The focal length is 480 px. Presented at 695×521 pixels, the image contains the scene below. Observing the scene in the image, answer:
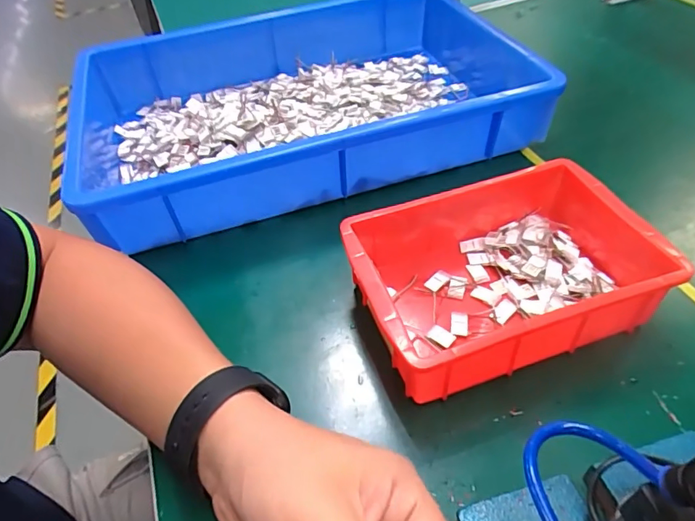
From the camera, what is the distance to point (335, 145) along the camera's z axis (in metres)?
0.383

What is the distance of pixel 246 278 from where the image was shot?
0.389 meters

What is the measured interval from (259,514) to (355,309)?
0.177 m

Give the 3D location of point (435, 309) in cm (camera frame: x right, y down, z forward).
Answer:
(6.5, 3.6, 35.7)

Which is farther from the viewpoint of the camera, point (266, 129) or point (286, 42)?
point (286, 42)

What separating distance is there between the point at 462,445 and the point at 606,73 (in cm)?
46.7

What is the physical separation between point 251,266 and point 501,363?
0.207 meters

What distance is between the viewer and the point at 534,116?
1.409 ft

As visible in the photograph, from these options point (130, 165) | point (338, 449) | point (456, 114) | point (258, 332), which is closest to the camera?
point (338, 449)

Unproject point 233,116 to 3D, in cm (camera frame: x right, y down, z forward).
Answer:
(-11.4, -14.4, 48.3)

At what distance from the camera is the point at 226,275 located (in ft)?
1.286

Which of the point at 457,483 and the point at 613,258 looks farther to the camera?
the point at 613,258

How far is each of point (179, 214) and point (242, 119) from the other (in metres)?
0.141

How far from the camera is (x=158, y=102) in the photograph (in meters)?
0.531

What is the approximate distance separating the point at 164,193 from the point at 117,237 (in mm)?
63

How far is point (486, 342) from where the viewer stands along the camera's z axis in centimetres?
27.5

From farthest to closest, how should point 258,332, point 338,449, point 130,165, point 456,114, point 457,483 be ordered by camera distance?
point 130,165 > point 456,114 > point 258,332 > point 457,483 > point 338,449

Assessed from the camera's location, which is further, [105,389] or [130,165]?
[130,165]

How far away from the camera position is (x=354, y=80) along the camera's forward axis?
52.5 cm

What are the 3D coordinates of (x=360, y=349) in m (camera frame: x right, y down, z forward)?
(0.009, 0.063, 0.342)

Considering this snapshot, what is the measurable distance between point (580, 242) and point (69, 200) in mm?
383

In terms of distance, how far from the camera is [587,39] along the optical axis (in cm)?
58.7

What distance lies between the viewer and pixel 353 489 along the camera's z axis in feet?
0.679
